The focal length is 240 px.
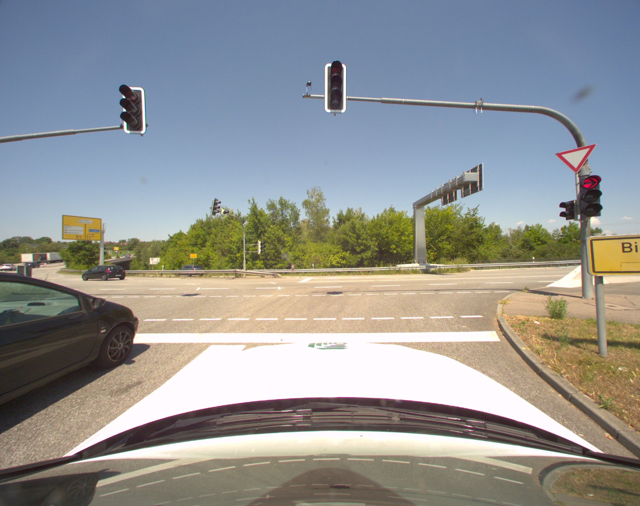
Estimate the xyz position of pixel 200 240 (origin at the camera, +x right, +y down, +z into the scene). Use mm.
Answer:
(-21098, -1816, 40659)

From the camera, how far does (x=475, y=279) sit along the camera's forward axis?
15124mm

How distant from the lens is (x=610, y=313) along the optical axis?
4761mm

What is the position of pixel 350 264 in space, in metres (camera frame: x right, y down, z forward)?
(2.93, 1.45, 27.43)

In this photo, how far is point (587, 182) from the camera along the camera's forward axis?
6.77 m

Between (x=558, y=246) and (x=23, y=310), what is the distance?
10332 cm

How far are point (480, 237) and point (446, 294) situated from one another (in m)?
29.0

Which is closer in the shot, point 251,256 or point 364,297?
point 364,297

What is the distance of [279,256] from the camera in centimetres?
3015

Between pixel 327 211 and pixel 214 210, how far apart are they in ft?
74.9

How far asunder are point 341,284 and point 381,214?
18.6 m

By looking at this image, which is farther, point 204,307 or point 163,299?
point 163,299

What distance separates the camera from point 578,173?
7.13 metres

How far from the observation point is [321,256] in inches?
1186

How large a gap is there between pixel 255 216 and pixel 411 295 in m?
25.9

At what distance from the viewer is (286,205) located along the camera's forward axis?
36.2m

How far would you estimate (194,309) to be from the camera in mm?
6879

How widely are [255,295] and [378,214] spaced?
2264 cm

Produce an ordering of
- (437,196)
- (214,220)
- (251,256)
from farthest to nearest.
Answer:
(214,220) → (251,256) → (437,196)

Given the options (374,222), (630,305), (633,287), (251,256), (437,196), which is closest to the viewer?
(630,305)

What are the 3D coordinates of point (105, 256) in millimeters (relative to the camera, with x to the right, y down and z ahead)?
(-42963, 857, 46941)

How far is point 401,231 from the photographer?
2860cm

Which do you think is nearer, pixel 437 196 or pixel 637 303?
pixel 637 303
